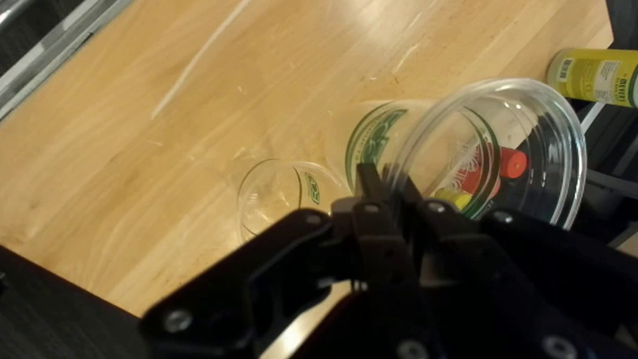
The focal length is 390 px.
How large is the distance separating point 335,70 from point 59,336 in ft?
3.530

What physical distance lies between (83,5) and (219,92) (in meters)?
0.128

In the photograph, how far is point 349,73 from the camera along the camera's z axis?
0.433 metres

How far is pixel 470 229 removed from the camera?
0.377ft

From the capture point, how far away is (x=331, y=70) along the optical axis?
0.424 metres

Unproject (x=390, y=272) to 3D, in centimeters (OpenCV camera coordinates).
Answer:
(1.6, 2.1, 9.0)

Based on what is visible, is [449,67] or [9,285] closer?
[449,67]

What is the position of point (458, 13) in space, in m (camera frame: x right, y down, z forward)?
(0.167, -0.199, 0.469)

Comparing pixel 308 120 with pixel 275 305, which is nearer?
pixel 275 305

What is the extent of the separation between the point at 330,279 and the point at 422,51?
405 mm

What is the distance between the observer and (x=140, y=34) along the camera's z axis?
33.9 cm

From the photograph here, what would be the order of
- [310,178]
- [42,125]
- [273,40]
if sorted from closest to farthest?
[42,125] < [273,40] < [310,178]

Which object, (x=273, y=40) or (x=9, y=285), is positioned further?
(x=9, y=285)

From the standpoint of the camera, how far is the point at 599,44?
60.3 cm

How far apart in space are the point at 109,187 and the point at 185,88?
116mm

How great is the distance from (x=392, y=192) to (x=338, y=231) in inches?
1.34

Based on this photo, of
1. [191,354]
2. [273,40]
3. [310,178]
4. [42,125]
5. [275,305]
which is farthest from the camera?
[310,178]

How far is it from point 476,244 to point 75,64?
34.8 cm

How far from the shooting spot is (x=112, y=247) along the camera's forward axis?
14.91 inches

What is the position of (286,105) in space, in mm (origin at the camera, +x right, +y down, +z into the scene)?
(-34, -78, 413)

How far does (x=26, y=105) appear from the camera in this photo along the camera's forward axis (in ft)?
1.043

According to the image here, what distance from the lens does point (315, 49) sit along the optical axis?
40.9 centimetres

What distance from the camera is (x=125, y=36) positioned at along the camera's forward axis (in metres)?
0.335
